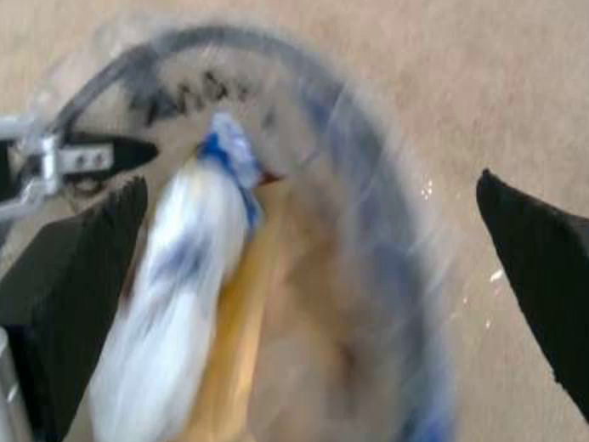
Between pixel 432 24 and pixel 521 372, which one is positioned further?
pixel 432 24

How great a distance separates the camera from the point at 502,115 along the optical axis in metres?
0.661

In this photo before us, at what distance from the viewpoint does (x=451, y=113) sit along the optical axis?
2.205ft

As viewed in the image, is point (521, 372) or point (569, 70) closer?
point (521, 372)

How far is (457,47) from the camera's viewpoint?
734mm

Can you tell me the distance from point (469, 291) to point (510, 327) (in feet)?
0.180

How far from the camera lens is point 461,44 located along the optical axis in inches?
28.93

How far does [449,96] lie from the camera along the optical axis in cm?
68.6

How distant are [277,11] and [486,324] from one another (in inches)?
22.74

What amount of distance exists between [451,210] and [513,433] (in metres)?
0.225

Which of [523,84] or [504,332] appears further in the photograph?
[523,84]

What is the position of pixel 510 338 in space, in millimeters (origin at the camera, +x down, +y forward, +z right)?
(106, 518, 260)

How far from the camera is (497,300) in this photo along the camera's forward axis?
0.539 m

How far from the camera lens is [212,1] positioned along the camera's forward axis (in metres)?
0.863

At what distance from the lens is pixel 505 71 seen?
2.290ft

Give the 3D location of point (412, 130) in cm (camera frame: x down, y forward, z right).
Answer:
(-10.9, 66.4, 18.7)

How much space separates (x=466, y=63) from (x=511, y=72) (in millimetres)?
71

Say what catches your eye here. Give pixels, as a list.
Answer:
- white wrapper [168, 322]
